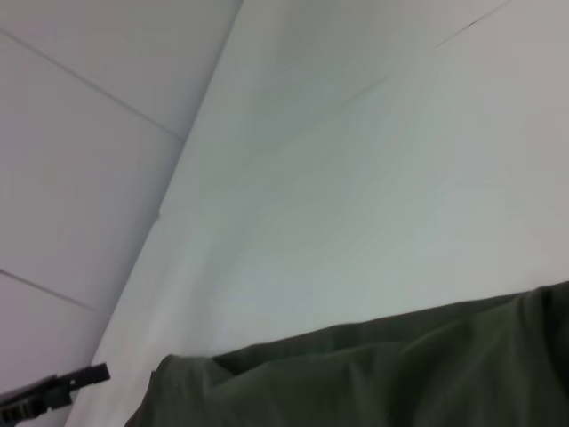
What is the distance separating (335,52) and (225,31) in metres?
0.63

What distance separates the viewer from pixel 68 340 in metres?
0.92

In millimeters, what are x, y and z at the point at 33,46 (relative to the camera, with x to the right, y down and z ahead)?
(-456, -301, 969)

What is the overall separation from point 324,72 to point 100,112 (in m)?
0.53

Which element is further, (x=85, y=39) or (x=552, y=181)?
(x=85, y=39)

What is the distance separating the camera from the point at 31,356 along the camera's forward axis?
0.88m

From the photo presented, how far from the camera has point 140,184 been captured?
1044 mm

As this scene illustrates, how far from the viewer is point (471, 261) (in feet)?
1.11

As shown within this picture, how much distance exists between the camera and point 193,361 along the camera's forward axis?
496 millimetres

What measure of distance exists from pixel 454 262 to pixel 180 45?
96.1 centimetres

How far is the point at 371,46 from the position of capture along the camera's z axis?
23.94 inches

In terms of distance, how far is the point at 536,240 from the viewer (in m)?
0.31

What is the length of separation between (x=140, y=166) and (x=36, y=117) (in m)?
0.20

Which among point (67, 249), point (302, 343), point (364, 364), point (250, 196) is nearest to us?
point (364, 364)

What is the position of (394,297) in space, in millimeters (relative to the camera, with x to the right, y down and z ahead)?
(74, 57, 379)

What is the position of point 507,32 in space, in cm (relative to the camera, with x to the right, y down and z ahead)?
(17.0, -14.3, 42.5)

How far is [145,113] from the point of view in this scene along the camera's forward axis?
1079 mm

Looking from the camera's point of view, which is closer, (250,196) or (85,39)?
(250,196)

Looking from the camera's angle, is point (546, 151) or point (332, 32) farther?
point (332, 32)

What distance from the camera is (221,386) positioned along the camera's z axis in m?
0.39

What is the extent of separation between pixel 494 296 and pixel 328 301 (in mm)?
160

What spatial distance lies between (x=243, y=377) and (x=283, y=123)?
1.367ft

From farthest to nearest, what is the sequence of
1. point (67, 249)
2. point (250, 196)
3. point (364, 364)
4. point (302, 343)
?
point (67, 249) → point (250, 196) → point (302, 343) → point (364, 364)
